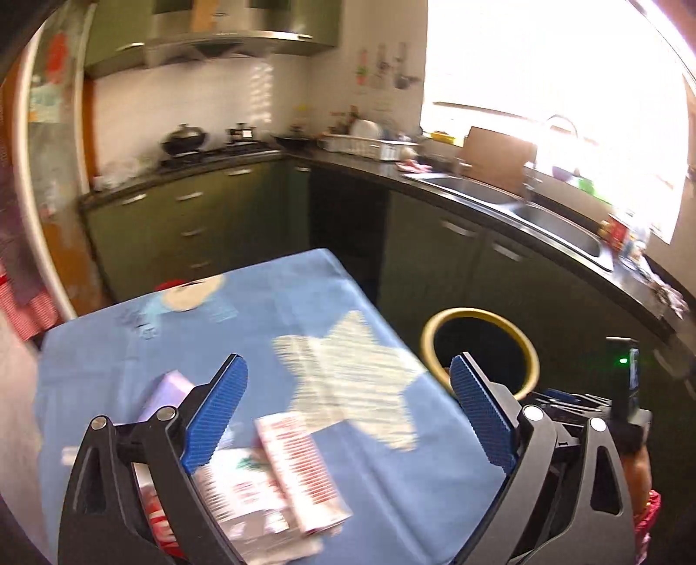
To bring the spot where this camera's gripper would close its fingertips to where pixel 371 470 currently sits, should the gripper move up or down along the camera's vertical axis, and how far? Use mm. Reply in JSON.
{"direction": "down", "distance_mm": 153}

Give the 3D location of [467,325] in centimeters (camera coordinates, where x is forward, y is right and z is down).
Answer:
(51.8, 25.6, 8.2)

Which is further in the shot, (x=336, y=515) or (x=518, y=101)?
(x=518, y=101)

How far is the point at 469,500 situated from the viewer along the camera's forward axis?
18.7 cm

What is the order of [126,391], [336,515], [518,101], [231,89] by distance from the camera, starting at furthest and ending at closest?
[231,89] > [518,101] > [126,391] > [336,515]

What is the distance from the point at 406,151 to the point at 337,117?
0.714 meters

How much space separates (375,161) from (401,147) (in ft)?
0.603

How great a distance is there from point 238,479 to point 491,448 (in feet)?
0.608

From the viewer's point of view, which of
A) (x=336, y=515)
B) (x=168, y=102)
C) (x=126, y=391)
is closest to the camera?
(x=336, y=515)

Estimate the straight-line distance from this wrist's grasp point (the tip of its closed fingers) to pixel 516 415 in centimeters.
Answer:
8.5

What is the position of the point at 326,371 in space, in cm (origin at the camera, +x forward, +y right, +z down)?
(33.1, -2.3, 11.0)

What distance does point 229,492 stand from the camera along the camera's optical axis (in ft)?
0.464

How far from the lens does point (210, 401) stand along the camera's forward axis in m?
0.078

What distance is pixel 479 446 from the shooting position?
240 millimetres

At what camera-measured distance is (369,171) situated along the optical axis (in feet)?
3.310

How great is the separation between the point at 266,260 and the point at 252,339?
1.493 meters

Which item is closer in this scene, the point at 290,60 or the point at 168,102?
the point at 168,102

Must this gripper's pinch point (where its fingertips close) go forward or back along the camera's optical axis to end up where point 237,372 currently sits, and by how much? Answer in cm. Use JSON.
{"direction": "back", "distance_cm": 2.8}

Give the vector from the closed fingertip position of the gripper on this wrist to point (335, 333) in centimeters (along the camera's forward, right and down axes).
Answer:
(25.8, -1.4, 3.4)

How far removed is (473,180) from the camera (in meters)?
1.073

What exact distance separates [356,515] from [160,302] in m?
0.426

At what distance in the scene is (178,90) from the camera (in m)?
1.191

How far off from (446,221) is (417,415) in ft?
2.181

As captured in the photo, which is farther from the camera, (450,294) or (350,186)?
(350,186)

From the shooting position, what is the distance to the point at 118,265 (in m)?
1.124

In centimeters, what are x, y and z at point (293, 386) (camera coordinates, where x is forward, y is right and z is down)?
(30.8, -6.3, 12.3)

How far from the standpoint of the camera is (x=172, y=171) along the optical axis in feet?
3.825
